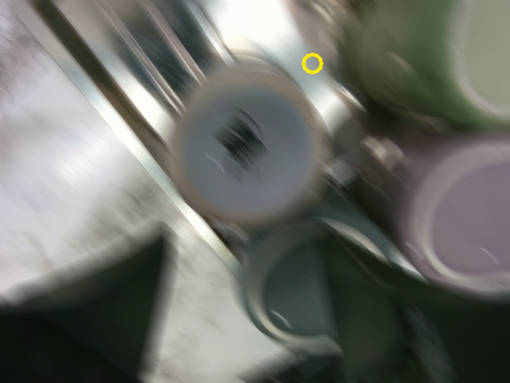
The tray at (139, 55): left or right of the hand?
left
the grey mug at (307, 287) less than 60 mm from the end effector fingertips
yes
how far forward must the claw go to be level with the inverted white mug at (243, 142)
16 mm
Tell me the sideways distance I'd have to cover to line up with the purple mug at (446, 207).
right by 97 mm
